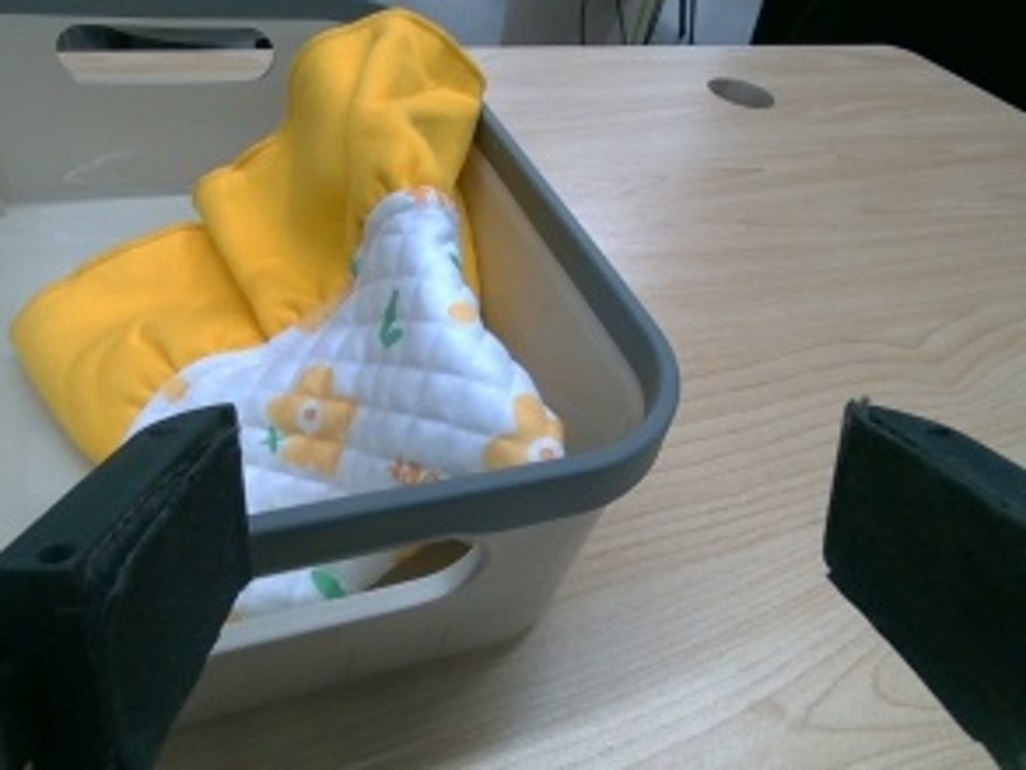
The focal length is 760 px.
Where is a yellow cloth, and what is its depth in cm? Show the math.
Pixel: (194, 292)
Opposite edges: (49, 405), (462, 53)
Size in pixels = sqrt((462 - 49)^2 + (405 - 53)^2) = 543 px
Real size ≈ 16.9 cm
Depth = focal length * real size / size in pixels = 760 * 16.9 / 543 = 23.7 cm
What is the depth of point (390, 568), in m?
0.195
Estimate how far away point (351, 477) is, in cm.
20.1
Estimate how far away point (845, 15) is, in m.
1.239
